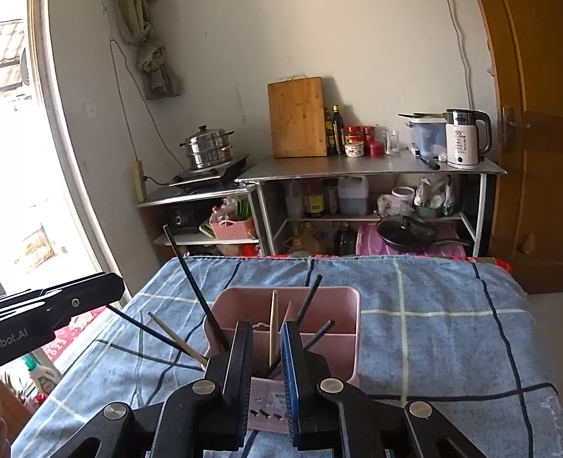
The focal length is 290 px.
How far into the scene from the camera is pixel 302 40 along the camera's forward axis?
1.34m

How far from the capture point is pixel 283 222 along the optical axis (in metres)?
1.60

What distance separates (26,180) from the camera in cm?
216.0

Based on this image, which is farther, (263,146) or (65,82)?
(263,146)

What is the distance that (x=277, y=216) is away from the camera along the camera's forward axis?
150.5 centimetres

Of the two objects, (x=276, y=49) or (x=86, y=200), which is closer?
(x=86, y=200)

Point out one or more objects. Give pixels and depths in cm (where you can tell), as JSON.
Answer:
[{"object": "pale wooden chopstick", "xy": [273, 328]}, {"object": "holder", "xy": [337, 293], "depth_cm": 28.1}]

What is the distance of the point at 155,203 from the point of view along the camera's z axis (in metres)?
1.44

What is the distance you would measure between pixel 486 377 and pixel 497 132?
4.101 ft

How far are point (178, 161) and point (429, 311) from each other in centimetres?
178.1

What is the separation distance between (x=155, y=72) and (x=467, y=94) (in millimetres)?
1815

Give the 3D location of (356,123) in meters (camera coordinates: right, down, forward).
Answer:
(0.407, -0.580, 1.467)

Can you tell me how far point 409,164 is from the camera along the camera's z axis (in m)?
1.15

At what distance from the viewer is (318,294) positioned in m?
0.29

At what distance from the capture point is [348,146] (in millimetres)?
1392

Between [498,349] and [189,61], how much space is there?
1945 millimetres

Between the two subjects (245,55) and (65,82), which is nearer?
(65,82)

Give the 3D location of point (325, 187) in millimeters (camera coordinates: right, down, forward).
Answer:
(240, -230, 1552)
